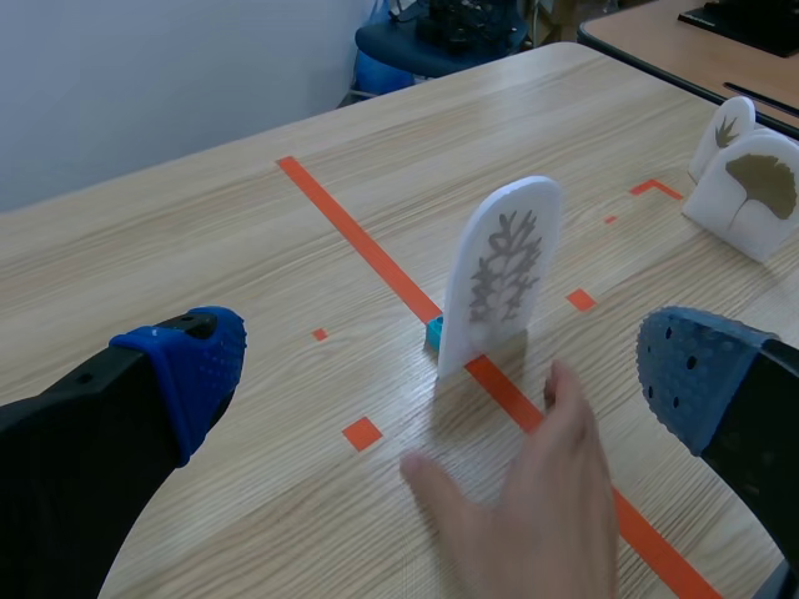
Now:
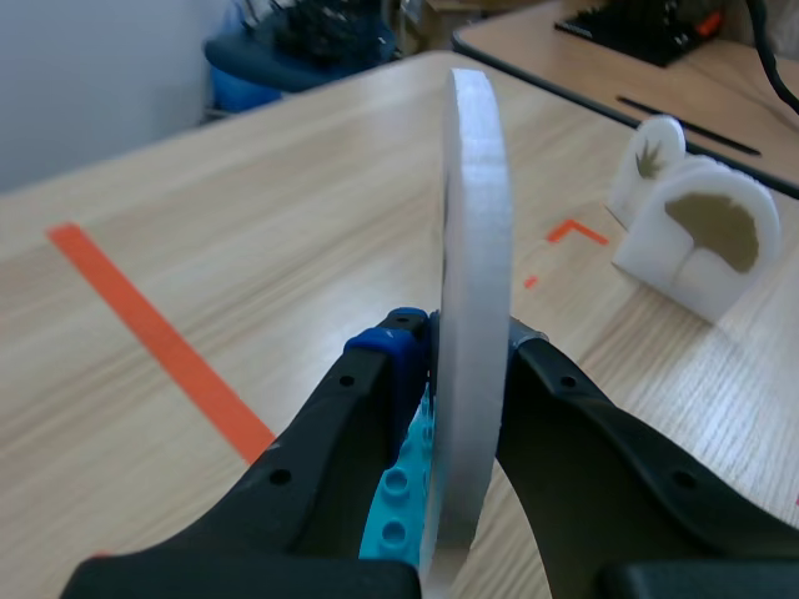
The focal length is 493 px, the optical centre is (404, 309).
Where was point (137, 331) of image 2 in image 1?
[335, 222]
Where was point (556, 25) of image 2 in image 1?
[680, 17]
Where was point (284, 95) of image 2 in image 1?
[417, 79]
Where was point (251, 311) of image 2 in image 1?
[406, 218]
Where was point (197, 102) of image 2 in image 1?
[345, 83]
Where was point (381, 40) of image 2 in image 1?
[513, 28]
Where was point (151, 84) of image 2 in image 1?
[310, 66]
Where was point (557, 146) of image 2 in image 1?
[655, 123]
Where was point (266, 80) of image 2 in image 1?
[406, 65]
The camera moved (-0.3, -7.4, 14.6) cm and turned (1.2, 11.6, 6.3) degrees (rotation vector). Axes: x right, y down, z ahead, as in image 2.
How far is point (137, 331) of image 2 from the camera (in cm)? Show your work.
Same point in image 1: (335, 222)
Lens distortion: small
Without the rotation = (335, 222) rotated by (-1.2, -11.6, -6.3) degrees = (220, 242)
Parallax in y = 242 − 331 = -89 px
Pixels from centre = 242 − 309 = -67 px
Depth = (focal length × move down − pixels from centre × move ahead) / parallax = (493 × (-7.4) − (-67) × 14.6) / (-89) = (-3648.2 − (-978.2)) / (-89) = -2670 / (-89) = 30.0 cm
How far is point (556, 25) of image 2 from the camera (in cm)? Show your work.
Same point in image 1: (680, 17)
Lens distortion: small
Without the rotation = (680, 17) rotated by (-1.2, -11.6, -6.3) degrees = (530, 32)
Parallax in x = 530 − 556 = -26 px
Pixels from centre = 530 − 404 = 126 px
Depth = (focal length × move right − pixels from centre × move ahead) / parallax = (493 × (-0.3) − 126 × 14.6) / (-26) = (-147.9 − 1839.6) / (-26) = -1987.5 / (-26) = 76.4 cm
